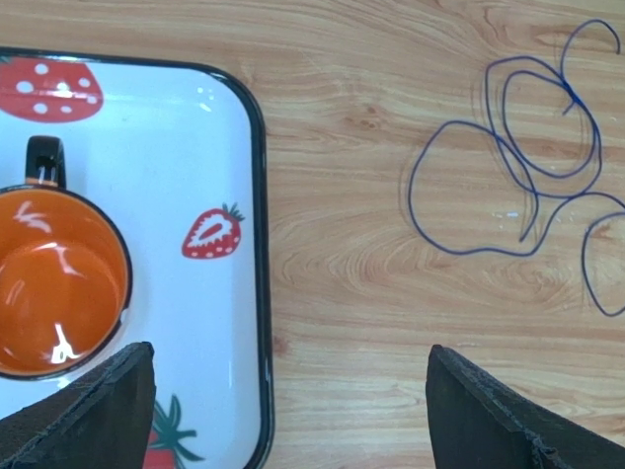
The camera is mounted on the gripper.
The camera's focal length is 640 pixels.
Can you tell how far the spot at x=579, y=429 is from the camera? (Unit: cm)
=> 9.4
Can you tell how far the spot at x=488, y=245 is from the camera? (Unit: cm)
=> 45.5
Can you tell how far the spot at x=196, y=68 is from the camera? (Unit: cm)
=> 41.1
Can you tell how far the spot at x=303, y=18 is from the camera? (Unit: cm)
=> 46.0
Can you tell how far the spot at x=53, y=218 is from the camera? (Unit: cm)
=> 32.5
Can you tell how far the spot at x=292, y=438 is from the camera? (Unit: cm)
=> 38.4
